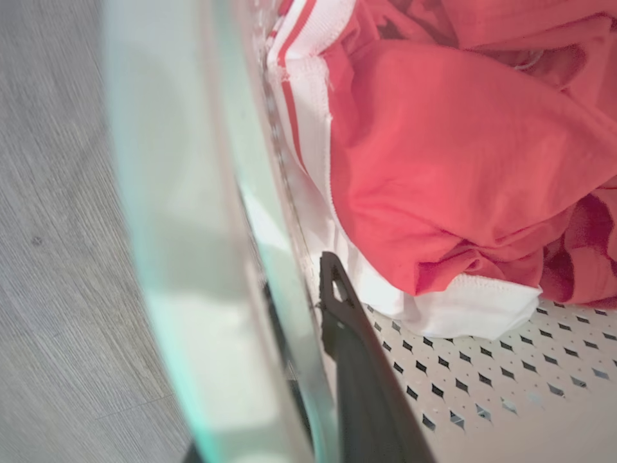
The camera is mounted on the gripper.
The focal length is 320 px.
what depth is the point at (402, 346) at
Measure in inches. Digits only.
6.8
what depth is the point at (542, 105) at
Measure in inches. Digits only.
4.8
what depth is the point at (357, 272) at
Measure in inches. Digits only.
5.8
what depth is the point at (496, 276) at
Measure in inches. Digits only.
6.4
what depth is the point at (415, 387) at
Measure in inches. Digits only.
6.2
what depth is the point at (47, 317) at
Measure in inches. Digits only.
13.6
